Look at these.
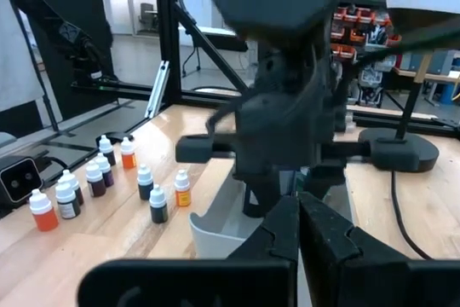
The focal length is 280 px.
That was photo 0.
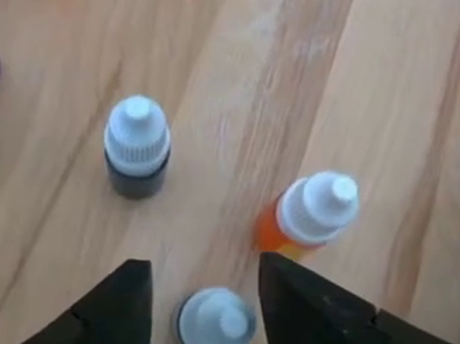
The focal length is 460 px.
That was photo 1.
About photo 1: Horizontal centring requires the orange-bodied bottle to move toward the left.
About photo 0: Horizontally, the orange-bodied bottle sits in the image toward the left.
